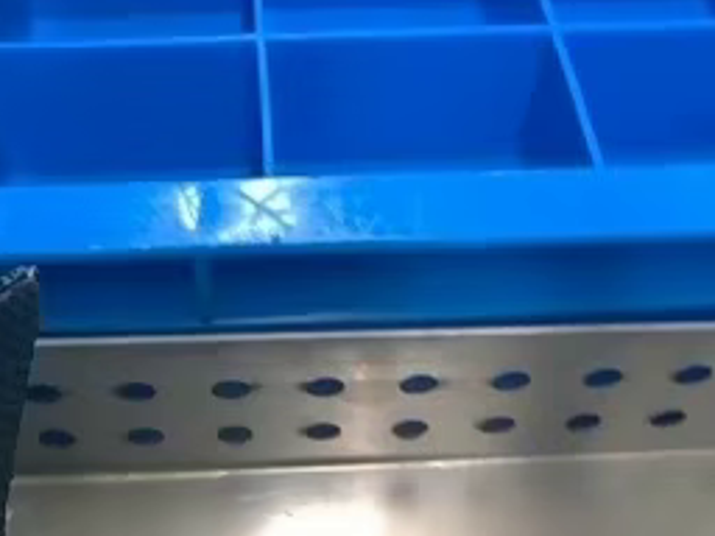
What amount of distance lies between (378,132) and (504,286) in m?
0.06

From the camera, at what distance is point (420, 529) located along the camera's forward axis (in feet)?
0.60

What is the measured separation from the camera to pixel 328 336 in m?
0.15

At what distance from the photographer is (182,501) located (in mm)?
182

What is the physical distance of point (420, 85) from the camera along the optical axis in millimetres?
198

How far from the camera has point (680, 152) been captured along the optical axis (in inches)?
8.70

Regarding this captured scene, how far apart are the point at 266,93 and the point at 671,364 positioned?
7.6cm

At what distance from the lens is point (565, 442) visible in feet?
0.62

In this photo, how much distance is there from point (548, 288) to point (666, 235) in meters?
0.02

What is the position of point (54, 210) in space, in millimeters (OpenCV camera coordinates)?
(-38, -7, 136)

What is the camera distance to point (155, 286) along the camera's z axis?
14.5 centimetres

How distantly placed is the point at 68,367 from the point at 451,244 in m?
0.06

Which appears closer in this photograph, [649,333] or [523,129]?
[649,333]

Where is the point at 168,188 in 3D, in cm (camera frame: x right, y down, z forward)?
(-2.4, -1.0, 13.9)

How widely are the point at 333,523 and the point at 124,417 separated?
0.04 m

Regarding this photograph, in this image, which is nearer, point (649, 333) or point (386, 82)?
point (649, 333)

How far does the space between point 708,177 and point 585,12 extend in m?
0.10

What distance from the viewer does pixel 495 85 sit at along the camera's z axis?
20.0cm

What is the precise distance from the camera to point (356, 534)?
182mm

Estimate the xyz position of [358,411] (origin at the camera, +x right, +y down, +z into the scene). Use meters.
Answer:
(0.000, 0.022, 0.173)
